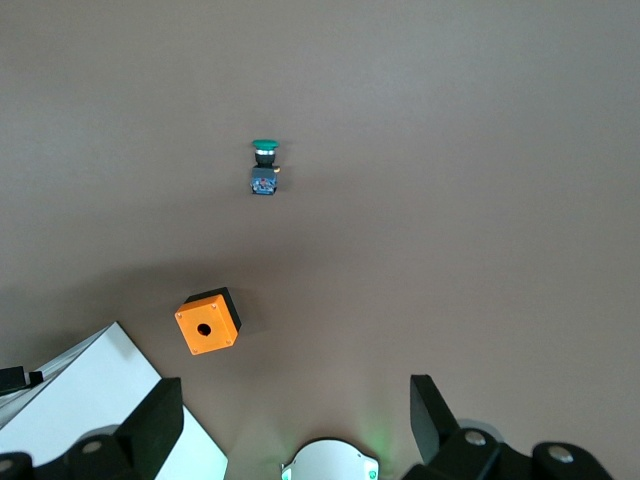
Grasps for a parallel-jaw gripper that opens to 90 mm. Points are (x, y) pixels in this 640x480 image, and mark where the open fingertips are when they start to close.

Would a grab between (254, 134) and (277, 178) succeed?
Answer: No

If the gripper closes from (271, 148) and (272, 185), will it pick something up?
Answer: No

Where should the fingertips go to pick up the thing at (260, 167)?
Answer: [[247, 167], [286, 167]]

